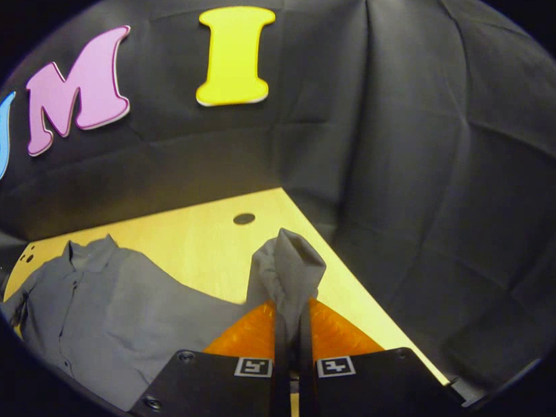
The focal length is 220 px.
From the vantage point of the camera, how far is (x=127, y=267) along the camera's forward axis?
0.335 metres

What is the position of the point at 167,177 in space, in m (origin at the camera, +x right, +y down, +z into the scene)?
(-0.289, -0.090, 0.512)

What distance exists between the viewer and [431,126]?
35.0 cm

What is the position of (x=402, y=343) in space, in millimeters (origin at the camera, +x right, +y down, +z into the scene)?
(149, 188, 182)

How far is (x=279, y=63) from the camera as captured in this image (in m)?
0.398

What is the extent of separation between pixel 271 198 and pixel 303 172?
0.435ft

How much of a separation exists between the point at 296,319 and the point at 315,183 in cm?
55.4

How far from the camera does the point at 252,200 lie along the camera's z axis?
0.591 meters

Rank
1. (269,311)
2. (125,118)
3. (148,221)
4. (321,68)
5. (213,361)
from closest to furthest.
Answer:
(213,361)
(269,311)
(125,118)
(321,68)
(148,221)

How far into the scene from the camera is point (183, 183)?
1.767 ft

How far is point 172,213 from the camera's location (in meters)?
0.561

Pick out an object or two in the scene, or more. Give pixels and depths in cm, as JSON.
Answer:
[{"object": "tabletop", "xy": [204, 236], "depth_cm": 45.4}]

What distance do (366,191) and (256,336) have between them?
1.704 feet

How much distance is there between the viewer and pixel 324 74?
17.28 inches

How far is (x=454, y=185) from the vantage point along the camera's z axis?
1.130ft

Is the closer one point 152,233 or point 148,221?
point 152,233

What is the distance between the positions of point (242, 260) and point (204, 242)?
0.112 metres

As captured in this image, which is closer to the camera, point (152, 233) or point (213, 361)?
point (213, 361)
